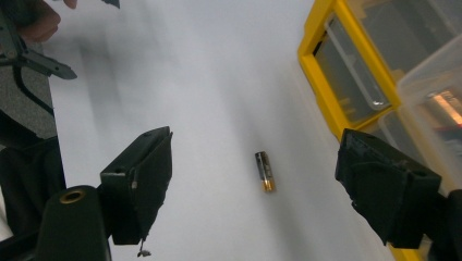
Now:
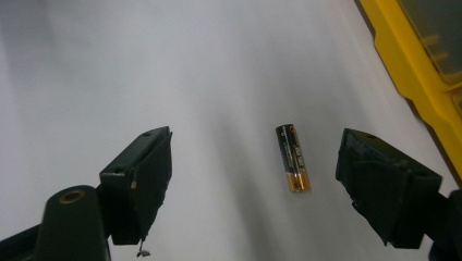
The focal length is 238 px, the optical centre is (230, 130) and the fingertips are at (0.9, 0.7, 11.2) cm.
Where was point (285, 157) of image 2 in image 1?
[260, 170]
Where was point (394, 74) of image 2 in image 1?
[327, 120]
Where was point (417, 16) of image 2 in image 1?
[336, 88]
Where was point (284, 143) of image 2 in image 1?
[259, 162]
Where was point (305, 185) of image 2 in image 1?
[272, 188]
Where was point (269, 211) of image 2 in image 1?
[250, 204]
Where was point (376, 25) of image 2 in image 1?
[316, 90]
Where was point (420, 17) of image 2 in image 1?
[337, 89]
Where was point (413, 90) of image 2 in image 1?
[336, 130]
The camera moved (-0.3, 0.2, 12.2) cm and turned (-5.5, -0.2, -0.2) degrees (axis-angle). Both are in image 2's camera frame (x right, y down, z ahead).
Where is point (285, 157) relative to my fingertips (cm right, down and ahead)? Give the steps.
In image 1: (260, 170)
Lens distortion: small
With the camera's turn undone = (260, 170) rotated by (5.5, 0.2, 0.2) degrees = (260, 147)
Shift in x = 260 - 285 = -25 px
Pixels from centre = 260 - 230 = 30 px
Depth = (focal length * move right - pixels from centre * move ahead) / shift = (238 * (-0.3) - 30 * 12.2) / (-25) = (-71.4 - 366) / (-25) = -437.4 / (-25) = 17.5 cm
Right of the camera = (x - centre x) * depth / focal length = (285 - 230) * 17.5 / 238 = 4.0 cm
Down from the camera = (y - centre y) * depth / focal length = (157 - 130) * 17.5 / 238 = 2.0 cm
From the fingertips = (right, down, depth) - fingertips = (4.0, 2.0, 17.5) - (0.9, 0.7, 11.2) = (3.1, 1.3, 6.3) cm
Between the fingers? no
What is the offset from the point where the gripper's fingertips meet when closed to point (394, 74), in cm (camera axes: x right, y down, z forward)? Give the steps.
In image 1: (327, 120)
Lens distortion: small
With the camera's turn undone = (327, 120) rotated by (5.5, 0.2, 0.2) degrees = (329, 97)
Shift in x = 329 - 394 = -65 px
Pixels from centre = 329 - 230 = 99 px
Depth = (focal length * move right - pixels from centre * move ahead) / shift = (238 * (-0.3) - 99 * 12.2) / (-65) = (-71.4 - 1207.8) / (-65) = -1279.2 / (-65) = 19.7 cm
Right of the camera ~ 13.8 cm
Down from the camera ~ -4.7 cm
From the fingertips = (right, down, depth) - fingertips = (13.8, -4.7, 19.7) - (0.9, 0.7, 11.2) = (12.9, -5.4, 8.5) cm
Between the fingers? no
